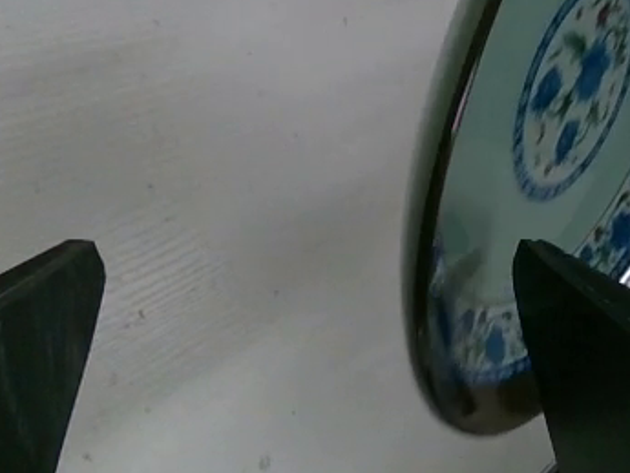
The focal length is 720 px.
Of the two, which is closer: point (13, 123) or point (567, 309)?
point (567, 309)

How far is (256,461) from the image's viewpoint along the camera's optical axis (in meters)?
0.341

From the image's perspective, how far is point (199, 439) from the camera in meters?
0.317

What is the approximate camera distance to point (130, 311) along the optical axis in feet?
0.929

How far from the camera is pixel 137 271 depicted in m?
0.282

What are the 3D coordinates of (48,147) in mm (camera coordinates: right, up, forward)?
(-93, 31, 250)

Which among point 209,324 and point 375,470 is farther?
point 375,470

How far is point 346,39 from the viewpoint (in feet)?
1.085

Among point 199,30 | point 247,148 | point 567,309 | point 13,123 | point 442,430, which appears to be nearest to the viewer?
point 567,309

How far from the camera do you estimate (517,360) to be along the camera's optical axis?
0.164 m

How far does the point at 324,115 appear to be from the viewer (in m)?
0.330

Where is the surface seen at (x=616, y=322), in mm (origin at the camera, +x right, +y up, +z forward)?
(41, -12, 98)

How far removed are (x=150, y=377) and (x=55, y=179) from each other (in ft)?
0.297

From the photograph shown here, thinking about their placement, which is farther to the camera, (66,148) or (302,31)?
(302,31)

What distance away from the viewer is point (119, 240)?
0.900 feet

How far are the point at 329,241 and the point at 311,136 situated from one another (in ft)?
0.174

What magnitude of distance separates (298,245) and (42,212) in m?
0.121

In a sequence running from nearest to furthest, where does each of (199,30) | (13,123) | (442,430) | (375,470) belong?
(13,123), (199,30), (375,470), (442,430)

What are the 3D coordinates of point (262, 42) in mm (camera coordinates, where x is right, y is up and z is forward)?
(-23, 83, 300)

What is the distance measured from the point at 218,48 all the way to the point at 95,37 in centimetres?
5.2

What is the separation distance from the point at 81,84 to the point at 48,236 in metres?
0.055

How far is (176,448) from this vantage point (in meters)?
0.310

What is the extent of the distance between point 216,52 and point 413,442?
25.3 centimetres
